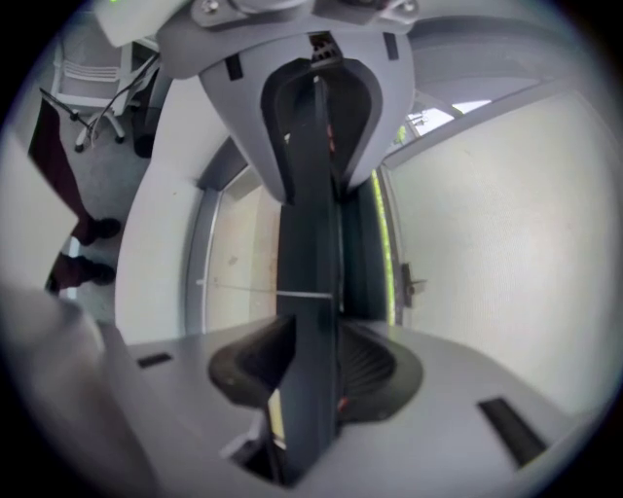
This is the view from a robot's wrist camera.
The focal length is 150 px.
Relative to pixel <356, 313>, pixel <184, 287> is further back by 15 inches.
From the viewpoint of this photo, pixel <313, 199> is 5 inches away.
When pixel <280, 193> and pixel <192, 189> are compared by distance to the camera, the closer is pixel <280, 193>.
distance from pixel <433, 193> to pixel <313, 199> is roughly 15 inches
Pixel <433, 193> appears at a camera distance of 13 inches.
